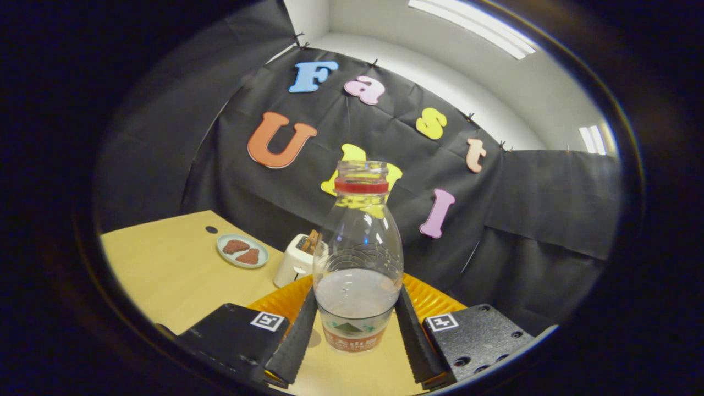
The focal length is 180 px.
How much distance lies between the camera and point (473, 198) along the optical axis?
1.00 meters

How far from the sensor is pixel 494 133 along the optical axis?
1069 mm

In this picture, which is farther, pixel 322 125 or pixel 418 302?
pixel 322 125

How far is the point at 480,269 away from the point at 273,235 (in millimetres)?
1235

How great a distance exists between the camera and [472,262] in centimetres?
96.7

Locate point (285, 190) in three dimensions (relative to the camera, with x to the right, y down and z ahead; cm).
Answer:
(-32.4, -7.3, 77.8)

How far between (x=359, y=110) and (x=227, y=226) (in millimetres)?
939

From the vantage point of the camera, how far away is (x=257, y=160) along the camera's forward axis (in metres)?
0.75

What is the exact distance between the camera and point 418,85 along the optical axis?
0.93 meters

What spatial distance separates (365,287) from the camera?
92mm

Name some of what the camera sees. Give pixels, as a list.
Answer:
- light wooden table (165, 264)
- clear plastic bottle (357, 258)

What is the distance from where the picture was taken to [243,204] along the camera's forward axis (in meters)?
0.74

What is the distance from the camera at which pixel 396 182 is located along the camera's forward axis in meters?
0.90

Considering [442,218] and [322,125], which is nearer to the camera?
[322,125]

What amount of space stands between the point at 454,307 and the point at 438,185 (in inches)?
38.36

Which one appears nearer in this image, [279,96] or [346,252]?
[346,252]

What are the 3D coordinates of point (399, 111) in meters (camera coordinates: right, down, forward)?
(0.251, -0.623, 0.908)

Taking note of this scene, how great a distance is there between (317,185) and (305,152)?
19.7 centimetres
